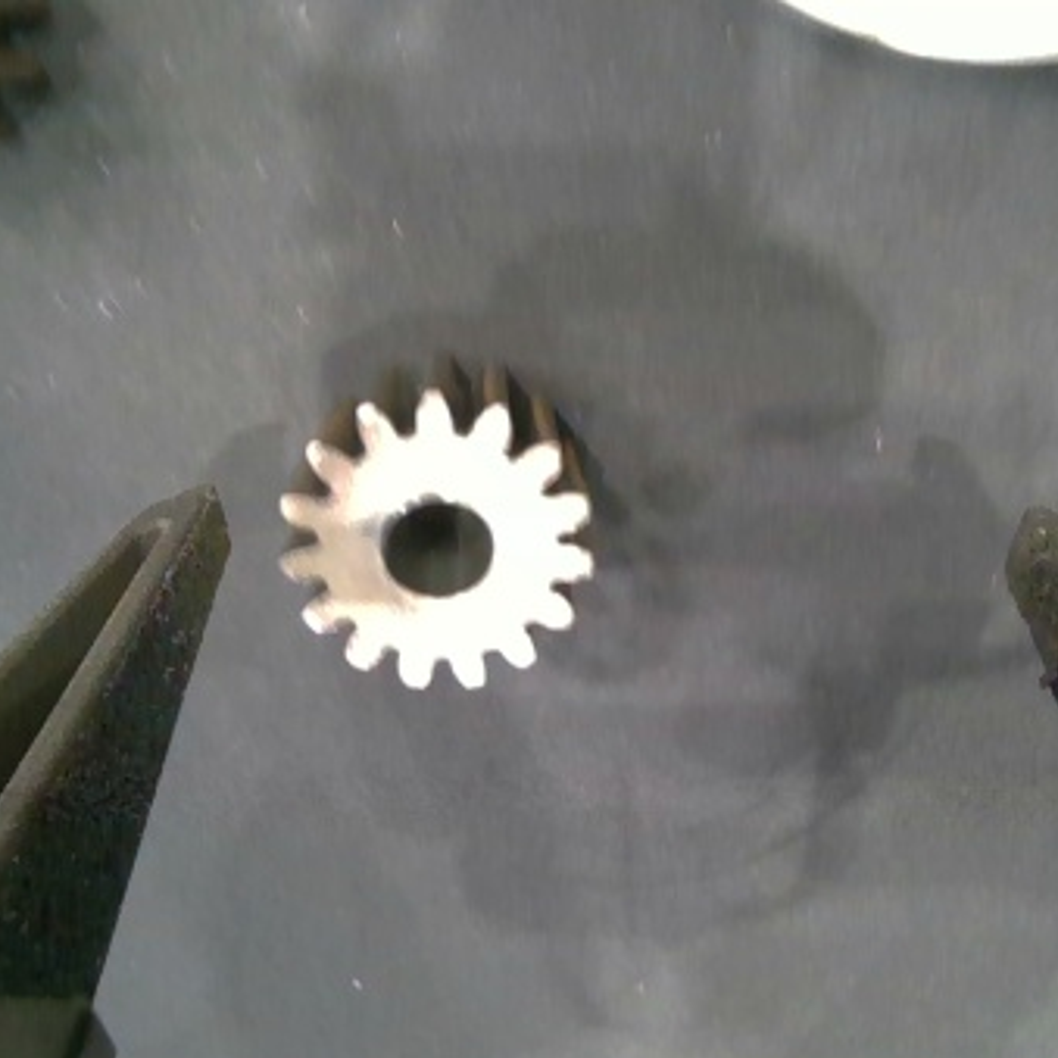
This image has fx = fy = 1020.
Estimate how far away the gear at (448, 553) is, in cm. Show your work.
Real size: about 3.9 cm
Edges: (371, 405), (502, 657)
Size in pixels = sqrt((502 - 371)^2 + (657 - 405)^2) = 284 px
Depth = focal length * real size / size in pixels = 1020 * 3.9 / 284 = 14.0 cm
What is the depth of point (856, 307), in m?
0.150
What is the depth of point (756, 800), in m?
0.186
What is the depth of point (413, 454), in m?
0.130
